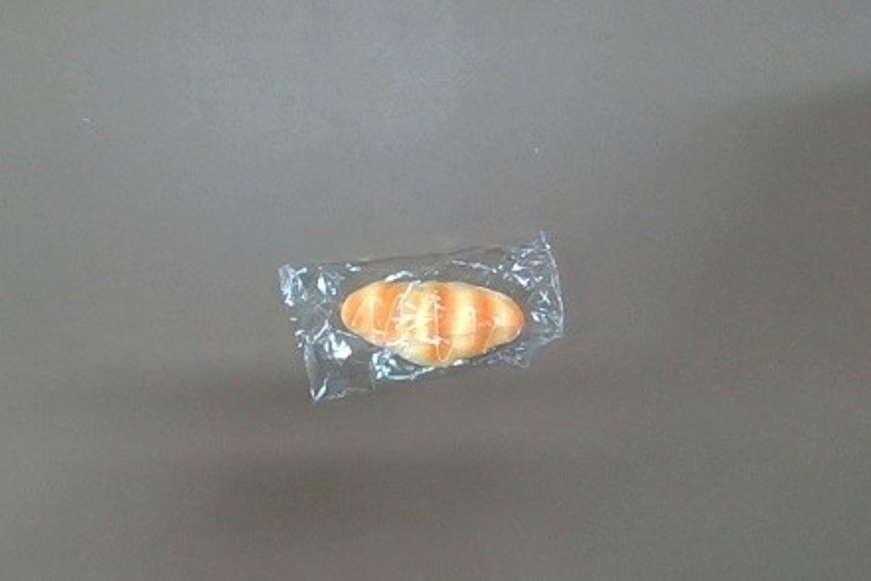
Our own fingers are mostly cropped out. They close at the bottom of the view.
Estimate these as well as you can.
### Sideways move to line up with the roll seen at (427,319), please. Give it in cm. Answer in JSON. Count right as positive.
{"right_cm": 7.3}

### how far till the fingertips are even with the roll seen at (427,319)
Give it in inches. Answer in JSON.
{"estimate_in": 14.9}

